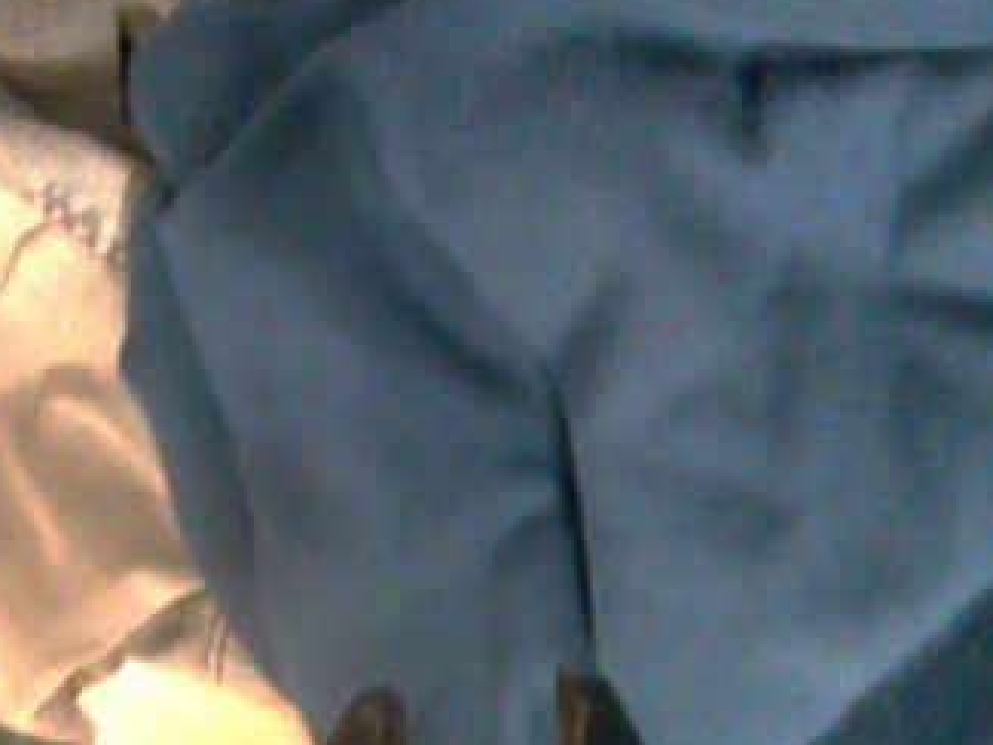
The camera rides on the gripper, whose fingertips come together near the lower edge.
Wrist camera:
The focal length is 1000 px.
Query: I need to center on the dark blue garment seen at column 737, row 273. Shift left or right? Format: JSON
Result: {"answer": "right"}
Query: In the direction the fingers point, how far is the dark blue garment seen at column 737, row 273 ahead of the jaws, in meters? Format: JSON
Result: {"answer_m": 0.108}
